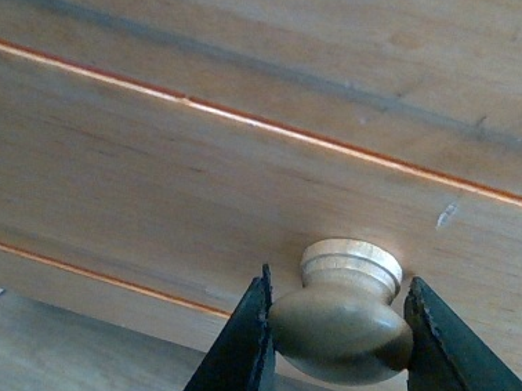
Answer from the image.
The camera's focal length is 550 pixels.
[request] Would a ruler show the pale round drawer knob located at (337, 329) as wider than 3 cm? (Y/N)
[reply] N
